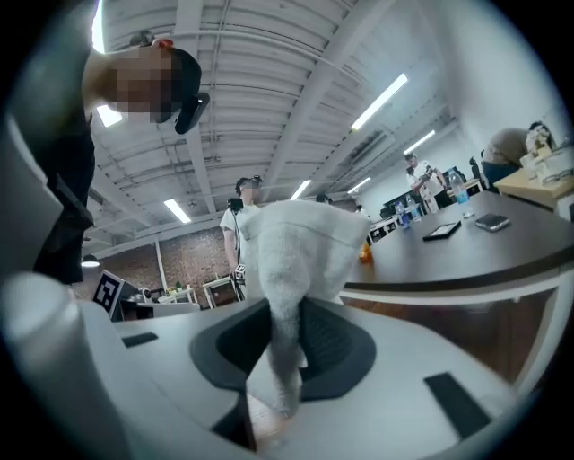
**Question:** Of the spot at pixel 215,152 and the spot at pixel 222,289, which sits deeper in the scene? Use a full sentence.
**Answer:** When the spot at pixel 215,152 and the spot at pixel 222,289 are compared by camera distance, the farther is the spot at pixel 222,289.

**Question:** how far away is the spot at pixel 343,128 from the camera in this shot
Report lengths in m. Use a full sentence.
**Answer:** The spot at pixel 343,128 is at a depth of 2.71 meters.

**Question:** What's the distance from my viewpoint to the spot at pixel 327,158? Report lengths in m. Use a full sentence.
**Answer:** The distance from the camera to the spot at pixel 327,158 is 3.82 meters.

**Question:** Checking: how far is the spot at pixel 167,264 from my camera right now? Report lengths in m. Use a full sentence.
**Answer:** From where the picture was taken, the spot at pixel 167,264 is about 3.26 meters away.

